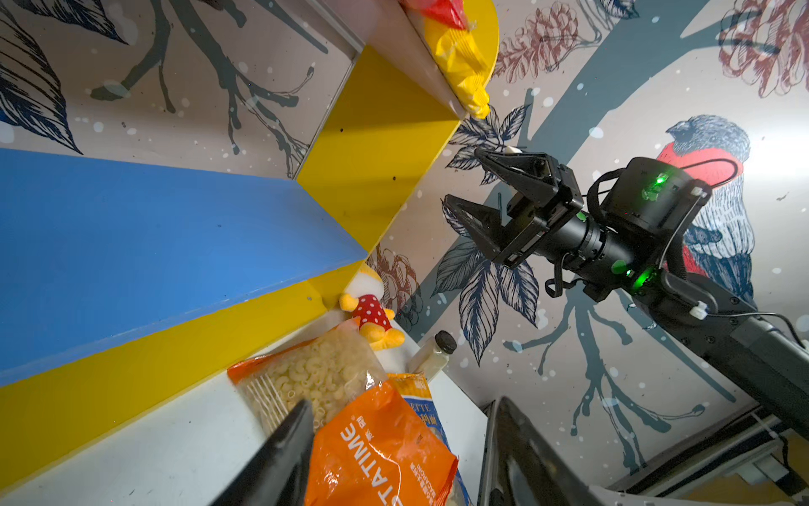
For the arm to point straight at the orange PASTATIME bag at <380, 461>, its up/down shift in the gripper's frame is 25.6 cm down.
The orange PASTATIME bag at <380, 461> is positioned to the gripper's left.
